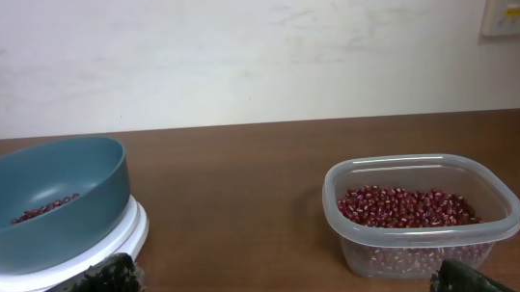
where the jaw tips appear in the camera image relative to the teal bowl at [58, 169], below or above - below
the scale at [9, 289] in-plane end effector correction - left by 24 centimeters / down by 15 centimeters
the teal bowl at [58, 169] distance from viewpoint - 37 centimeters
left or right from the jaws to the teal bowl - left
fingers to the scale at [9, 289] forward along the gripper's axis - 13 centimeters
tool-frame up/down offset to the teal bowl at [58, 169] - down by 9 centimeters
